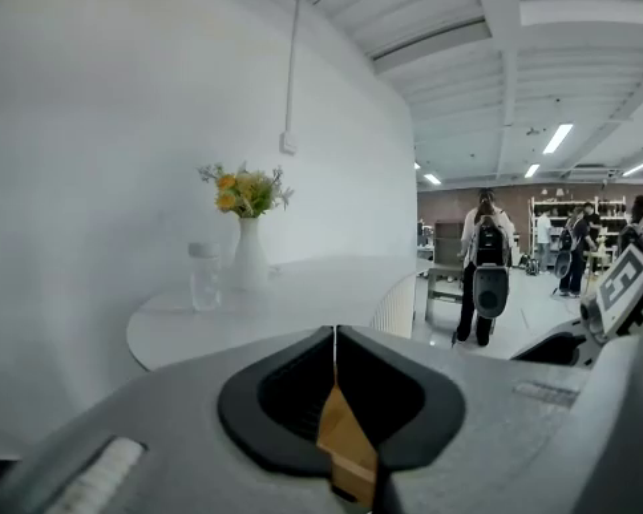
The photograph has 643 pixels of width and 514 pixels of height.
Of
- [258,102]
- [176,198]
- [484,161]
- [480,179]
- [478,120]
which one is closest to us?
[176,198]

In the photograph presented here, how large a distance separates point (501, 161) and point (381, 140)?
14.295 feet

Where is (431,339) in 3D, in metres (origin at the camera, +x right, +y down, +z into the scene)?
(1.252, 0.998, 2.096)

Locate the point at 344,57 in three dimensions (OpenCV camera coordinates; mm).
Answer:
(151, -1549, 1107)

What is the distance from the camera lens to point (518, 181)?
148.25 inches

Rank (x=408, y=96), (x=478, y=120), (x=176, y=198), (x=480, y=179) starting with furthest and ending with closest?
(x=480, y=179) > (x=478, y=120) > (x=408, y=96) > (x=176, y=198)

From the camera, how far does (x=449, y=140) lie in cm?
302.5

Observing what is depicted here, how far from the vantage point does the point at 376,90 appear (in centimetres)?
147.1

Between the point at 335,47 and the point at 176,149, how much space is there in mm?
1416

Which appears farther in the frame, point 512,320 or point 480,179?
point 480,179

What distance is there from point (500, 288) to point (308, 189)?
1.775m

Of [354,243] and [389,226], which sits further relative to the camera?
[389,226]

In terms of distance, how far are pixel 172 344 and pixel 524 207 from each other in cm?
715.6

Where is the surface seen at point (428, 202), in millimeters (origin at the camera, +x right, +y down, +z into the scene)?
(3253, -1612, 5421)

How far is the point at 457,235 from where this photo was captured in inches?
90.38

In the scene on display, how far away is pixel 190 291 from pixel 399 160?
2134 millimetres

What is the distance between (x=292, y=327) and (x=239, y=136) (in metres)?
0.769

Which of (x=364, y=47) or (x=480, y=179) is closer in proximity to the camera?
(x=364, y=47)

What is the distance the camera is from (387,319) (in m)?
0.957

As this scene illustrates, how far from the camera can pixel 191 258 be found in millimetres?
387

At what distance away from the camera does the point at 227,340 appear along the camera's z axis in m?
0.316

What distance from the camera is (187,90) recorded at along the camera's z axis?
1.716 feet

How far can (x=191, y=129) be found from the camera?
579 millimetres
